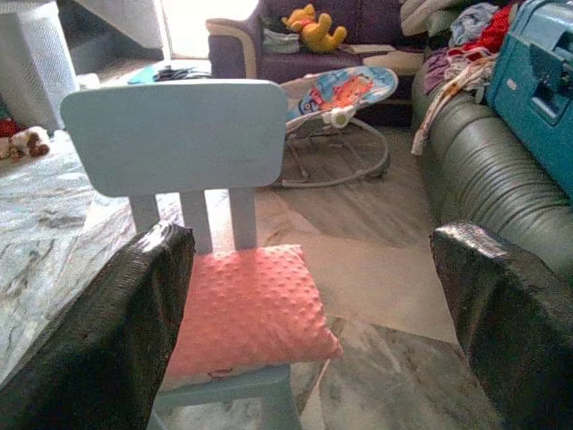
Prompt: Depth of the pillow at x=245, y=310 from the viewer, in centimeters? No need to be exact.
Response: 55 cm

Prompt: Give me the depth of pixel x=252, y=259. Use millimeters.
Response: 640 mm

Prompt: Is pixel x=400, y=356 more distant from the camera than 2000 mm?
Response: No

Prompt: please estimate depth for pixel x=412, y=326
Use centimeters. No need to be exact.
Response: 93 cm

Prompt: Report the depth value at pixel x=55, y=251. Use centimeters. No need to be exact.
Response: 114 cm

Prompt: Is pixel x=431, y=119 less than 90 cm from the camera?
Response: No

